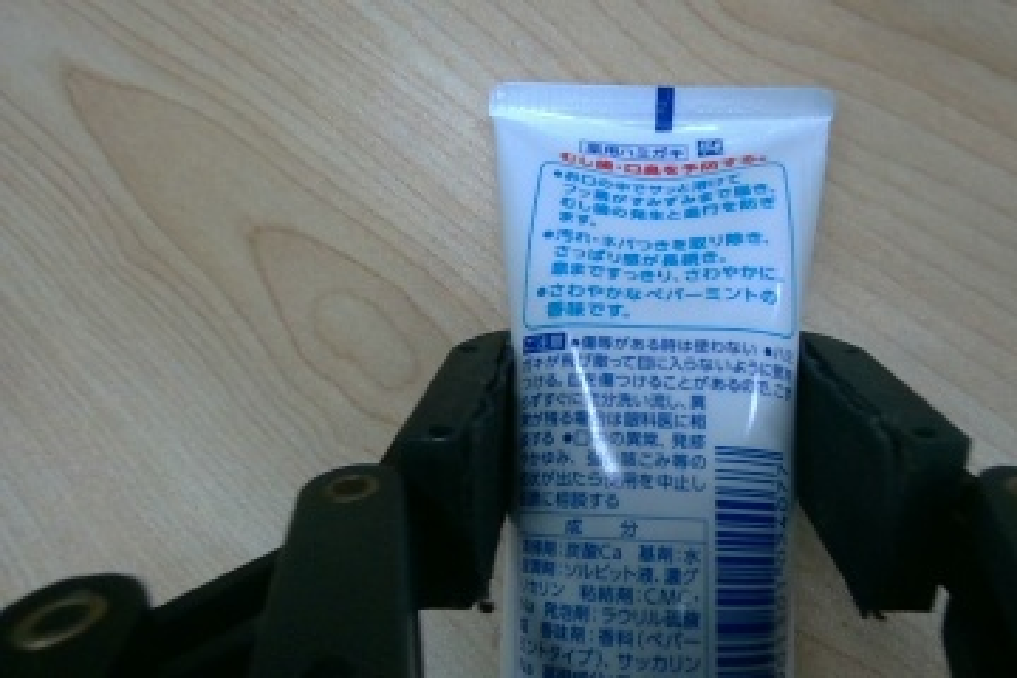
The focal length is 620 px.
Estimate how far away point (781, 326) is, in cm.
8.0
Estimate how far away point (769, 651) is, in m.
0.071
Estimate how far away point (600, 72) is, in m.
0.121
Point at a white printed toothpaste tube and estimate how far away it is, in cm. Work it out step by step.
Location: (662, 176)
Edge pixels: (518, 379), (795, 379)
Size in pixels = 795 − 518 = 277 px
Physical size ≈ 3.6 cm
Distance from the camera = focal length × physical size / size in pixels = 620 × 3.6 / 277 = 8.1 cm
